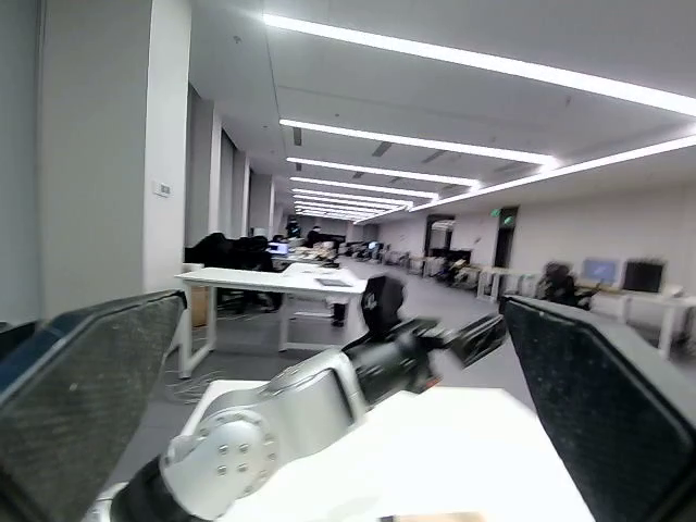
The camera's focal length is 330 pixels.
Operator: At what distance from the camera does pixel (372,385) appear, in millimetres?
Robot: 249 mm
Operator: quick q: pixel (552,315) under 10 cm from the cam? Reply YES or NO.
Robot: YES
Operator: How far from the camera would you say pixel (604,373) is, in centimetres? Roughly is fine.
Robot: 6 cm
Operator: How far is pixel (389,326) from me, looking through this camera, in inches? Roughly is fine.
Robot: 11 in
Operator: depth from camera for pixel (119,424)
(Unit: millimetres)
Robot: 68 mm
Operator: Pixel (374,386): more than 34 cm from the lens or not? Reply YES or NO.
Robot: NO
